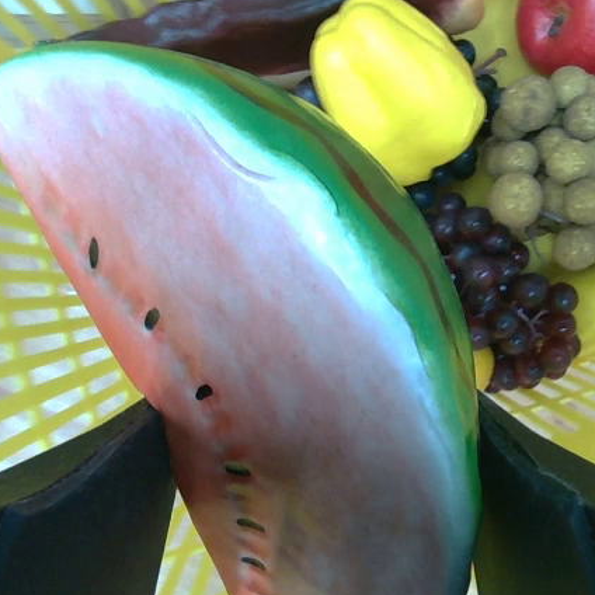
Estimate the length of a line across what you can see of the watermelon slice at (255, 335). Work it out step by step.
True size ≈ 6.6 cm
Endpoints: (143, 394), (433, 243)
Size in the image = √((433 - 143)² + (394 - 243)²) = 327 px
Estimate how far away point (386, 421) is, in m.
0.090
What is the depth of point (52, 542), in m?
0.078
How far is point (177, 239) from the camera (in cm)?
9.0
